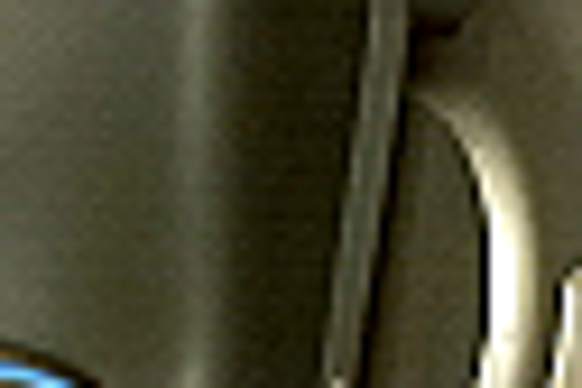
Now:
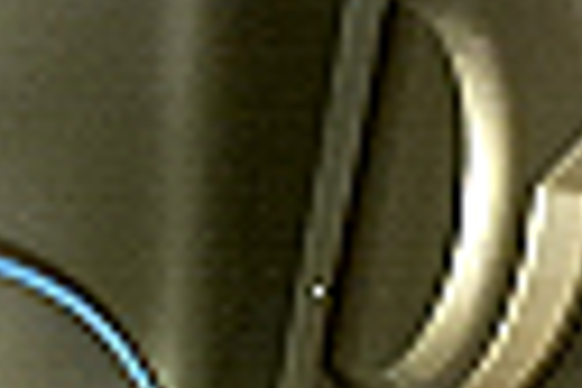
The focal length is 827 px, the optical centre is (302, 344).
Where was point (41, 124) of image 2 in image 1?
[56, 228]
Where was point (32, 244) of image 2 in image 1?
[51, 347]
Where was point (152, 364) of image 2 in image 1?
out of view
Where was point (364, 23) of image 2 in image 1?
[380, 110]
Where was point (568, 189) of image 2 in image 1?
out of view
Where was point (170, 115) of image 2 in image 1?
[185, 211]
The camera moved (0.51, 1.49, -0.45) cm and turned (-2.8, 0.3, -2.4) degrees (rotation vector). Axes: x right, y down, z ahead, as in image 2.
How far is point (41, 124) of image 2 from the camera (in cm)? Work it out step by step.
Same point in image 1: (56, 228)
Lens distortion: small
Without the rotation = (56, 228) rotated by (2.8, -0.3, 2.4) degrees = (55, 176)
Shift in y = 176 − 124 = 52 px
Pixels from centre = 176 − 344 = -168 px
Depth = (focal length × move down − pixels from centre × move ahead) ÷ shift = (827 × 1.49 − (-168) × (-0.45)) ÷ 52 = (1232.23 − 75.6) ÷ 52 = 1156.63 ÷ 52 = 22.2 cm
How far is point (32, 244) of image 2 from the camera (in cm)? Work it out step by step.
Same point in image 1: (51, 347)
Lens distortion: small
Without the rotation = (51, 347) rotated by (2.8, -0.3, 2.4) degrees = (47, 296)
Shift in y = 296 − 244 = 52 px
Pixels from centre = 296 − 344 = -48 px
Depth = (focal length × move down − pixels from centre × move ahead) ÷ shift = (827 × 1.49 − (-48) × (-0.45)) ÷ 52 = (1232.23 − 21.6) ÷ 52 = 1210.63 ÷ 52 = 23.3 cm
